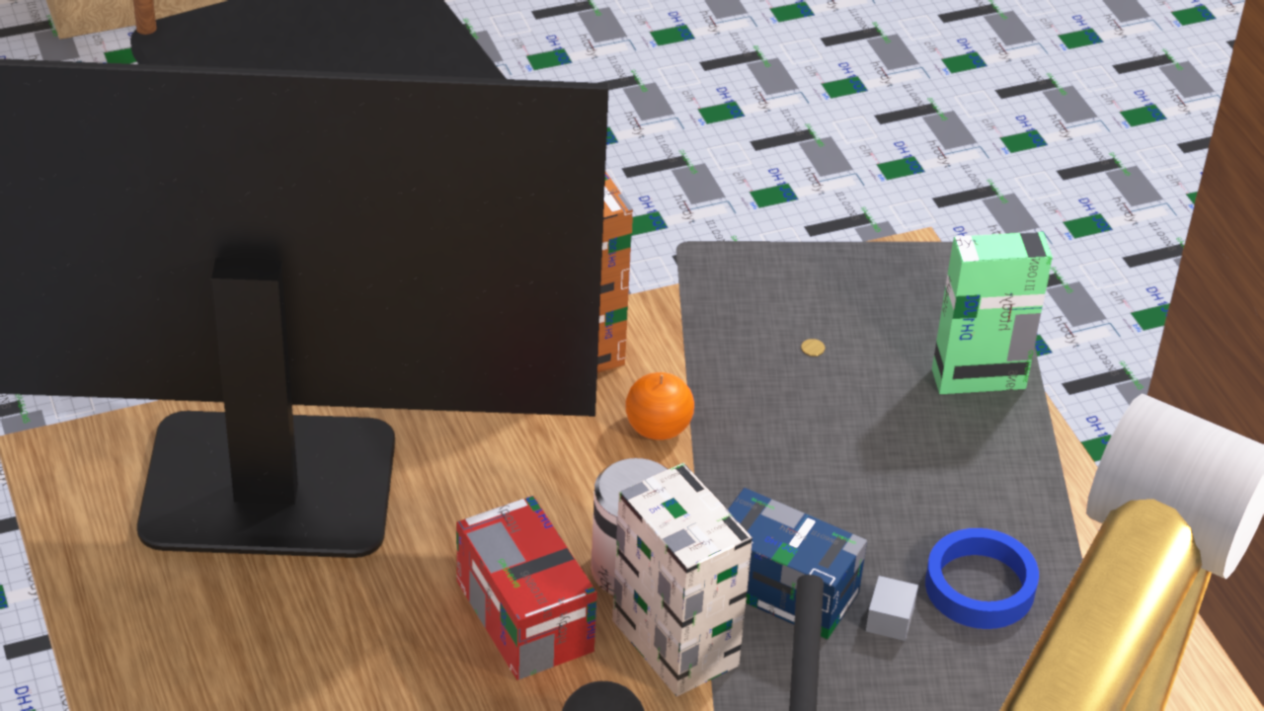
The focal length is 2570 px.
The photo places the box at (525, 587) at a depth of 2.2 m.
Going straight from the box at (525, 587) to the spot at (1175, 696) covers 0.6 m.
The estimated depth of the block at (892, 607) from the camera is 2.2 m.
Of the spot at (1014, 345) and the spot at (1246, 639), nearest the camera position is the spot at (1014, 345).
The spot at (111, 172) appears at a camera distance of 2.1 m.
The distance from the camera to the spot at (752, 580) is 2.2 m.
In camera coordinates, the spot at (82, 365) has a depth of 2.2 m.
